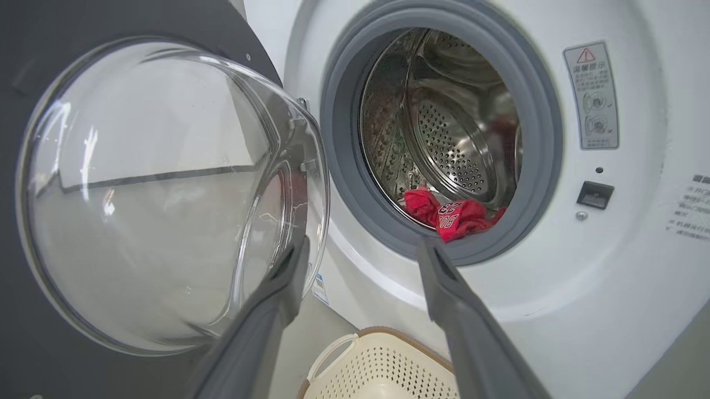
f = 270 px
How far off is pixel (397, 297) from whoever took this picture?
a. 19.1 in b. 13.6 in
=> a. 19.1 in
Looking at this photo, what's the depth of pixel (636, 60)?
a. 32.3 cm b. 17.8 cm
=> b. 17.8 cm
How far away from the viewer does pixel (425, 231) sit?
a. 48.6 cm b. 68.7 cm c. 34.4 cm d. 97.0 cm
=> a. 48.6 cm
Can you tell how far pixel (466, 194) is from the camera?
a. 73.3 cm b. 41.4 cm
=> a. 73.3 cm
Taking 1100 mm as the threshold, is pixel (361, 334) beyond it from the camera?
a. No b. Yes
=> a. No
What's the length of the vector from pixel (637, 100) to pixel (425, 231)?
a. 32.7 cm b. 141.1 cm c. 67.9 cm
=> a. 32.7 cm
